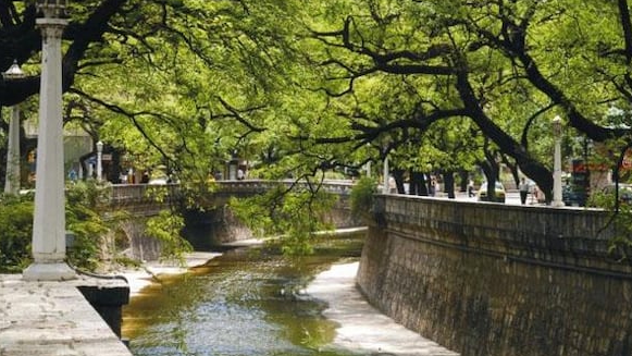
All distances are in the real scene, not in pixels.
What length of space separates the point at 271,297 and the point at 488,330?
16376 millimetres

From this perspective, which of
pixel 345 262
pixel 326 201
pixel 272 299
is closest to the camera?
pixel 326 201

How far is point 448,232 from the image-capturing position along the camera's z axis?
33.8 metres

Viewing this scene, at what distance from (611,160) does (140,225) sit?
140 feet

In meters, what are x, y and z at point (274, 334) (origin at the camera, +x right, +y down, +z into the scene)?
(-1.16, 4.38, 35.30)

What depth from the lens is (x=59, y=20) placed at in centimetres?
1684

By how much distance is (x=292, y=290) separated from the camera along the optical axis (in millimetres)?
47240

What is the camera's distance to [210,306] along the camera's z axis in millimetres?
41506

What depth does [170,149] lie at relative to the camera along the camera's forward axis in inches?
1260

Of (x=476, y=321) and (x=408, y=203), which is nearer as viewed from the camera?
(x=476, y=321)

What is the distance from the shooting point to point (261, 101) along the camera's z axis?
31.6 meters

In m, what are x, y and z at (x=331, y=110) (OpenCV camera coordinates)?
(0.41, -1.83, 34.16)

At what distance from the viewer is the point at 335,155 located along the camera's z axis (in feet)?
113

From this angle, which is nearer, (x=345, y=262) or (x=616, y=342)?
(x=616, y=342)

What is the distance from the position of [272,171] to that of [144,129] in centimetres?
629

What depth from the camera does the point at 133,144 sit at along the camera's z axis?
1473 inches

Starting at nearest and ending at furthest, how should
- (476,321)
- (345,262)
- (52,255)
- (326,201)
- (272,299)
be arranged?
(52,255) → (476,321) → (326,201) → (272,299) → (345,262)

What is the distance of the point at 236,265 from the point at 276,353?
26717mm

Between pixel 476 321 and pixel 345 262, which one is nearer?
pixel 476 321

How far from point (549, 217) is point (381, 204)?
18.1 m

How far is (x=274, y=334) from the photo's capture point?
116 feet

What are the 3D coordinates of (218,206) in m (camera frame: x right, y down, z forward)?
(-5.66, 1.63, 72.90)

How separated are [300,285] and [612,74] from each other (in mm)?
28331
